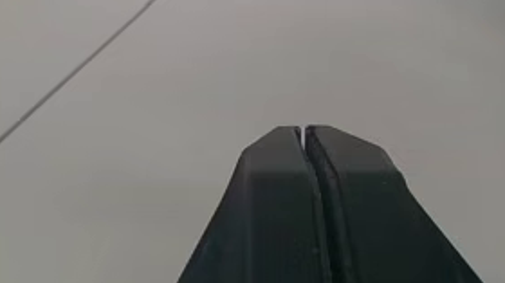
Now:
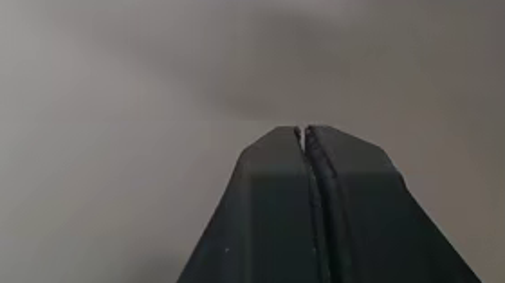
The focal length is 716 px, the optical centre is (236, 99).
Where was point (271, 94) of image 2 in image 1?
hidden
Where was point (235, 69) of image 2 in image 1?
hidden
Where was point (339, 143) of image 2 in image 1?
on the gripper
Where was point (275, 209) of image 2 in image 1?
on the gripper
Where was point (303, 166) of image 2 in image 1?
on the gripper
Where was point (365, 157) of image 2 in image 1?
on the gripper
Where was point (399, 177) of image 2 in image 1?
on the gripper
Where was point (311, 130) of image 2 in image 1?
on the gripper
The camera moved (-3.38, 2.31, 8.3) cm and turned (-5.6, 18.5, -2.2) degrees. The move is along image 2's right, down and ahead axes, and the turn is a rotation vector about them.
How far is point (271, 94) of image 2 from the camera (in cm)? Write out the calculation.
Match in image 1: hidden, so can't triangulate
Depth ≈ 13.2 cm
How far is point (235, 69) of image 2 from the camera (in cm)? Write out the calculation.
Match in image 1: hidden, so can't triangulate
Depth ≈ 13.4 cm
